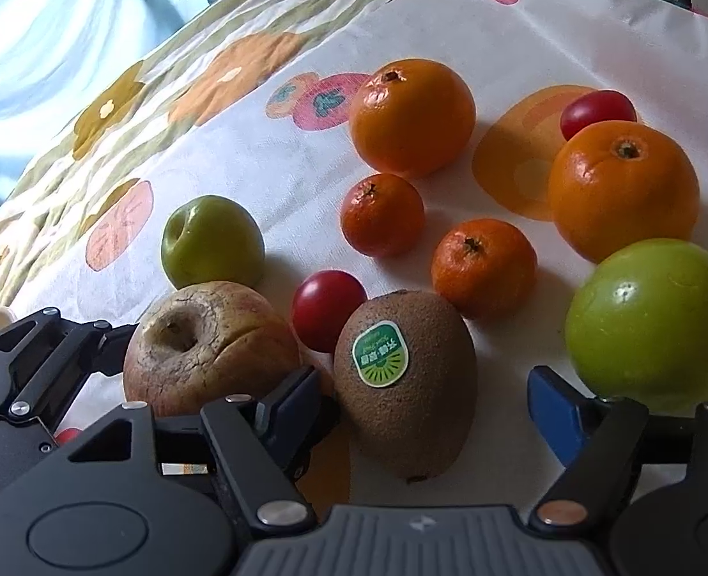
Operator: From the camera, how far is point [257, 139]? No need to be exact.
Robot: 31 centimetres.
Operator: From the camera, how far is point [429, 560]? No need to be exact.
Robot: 5 centimetres.
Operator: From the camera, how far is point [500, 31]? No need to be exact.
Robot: 27 centimetres.
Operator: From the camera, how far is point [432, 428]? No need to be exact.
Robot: 14 centimetres.
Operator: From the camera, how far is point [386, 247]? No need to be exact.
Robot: 20 centimetres.
